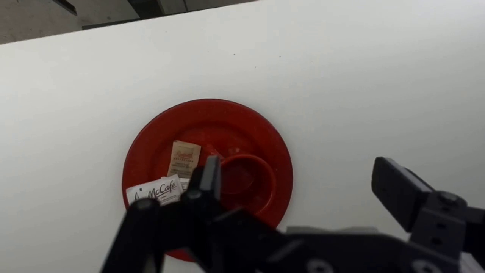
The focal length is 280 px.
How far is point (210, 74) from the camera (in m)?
0.42
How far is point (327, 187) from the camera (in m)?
0.48
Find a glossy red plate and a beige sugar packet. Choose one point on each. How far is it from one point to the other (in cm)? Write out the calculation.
Glossy red plate: at (218, 123), depth ~ 42.2 cm
Beige sugar packet: at (186, 151), depth ~ 42.7 cm
Difference across the image ~ 6.5 cm
Depth difference = 42.7 - 42.2 = 0.5 cm
Straight-line distance = sqrt(difference across the image**2 + depth difference**2) = sqrt(6.5**2 + 0.5**2) = 6.5 cm
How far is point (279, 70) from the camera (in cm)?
43.6
